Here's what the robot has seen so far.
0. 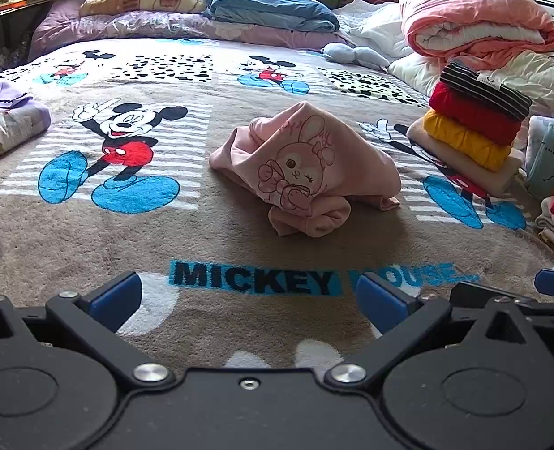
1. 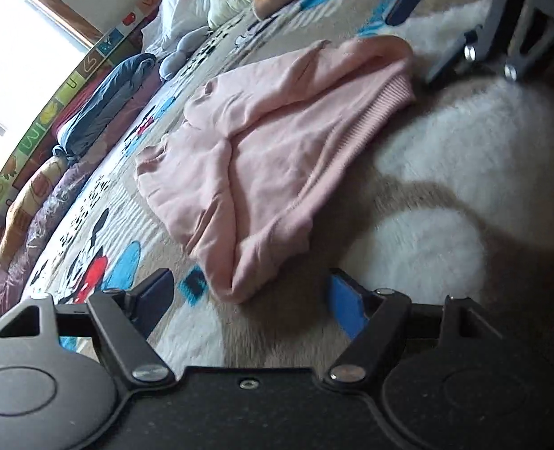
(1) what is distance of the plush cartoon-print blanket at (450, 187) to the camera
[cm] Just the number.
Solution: 12.7
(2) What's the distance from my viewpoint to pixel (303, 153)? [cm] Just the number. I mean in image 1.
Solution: 19.6
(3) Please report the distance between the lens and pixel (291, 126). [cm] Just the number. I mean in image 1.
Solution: 22.6
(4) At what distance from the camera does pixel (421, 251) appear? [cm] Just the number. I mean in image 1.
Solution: 12.2
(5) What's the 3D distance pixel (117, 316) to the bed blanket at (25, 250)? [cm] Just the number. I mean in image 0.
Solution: 27.9
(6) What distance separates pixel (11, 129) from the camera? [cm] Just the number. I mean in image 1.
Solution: 136.9
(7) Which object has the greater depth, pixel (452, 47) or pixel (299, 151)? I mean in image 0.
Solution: pixel (452, 47)
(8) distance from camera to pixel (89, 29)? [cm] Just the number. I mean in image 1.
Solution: 140.6
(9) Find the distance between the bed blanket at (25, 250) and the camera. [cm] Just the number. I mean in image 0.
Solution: 29.0
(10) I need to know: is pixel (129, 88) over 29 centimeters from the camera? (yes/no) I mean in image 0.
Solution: Yes
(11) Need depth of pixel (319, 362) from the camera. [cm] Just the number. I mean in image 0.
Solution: 27.5
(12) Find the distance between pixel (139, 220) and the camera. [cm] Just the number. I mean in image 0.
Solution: 36.0
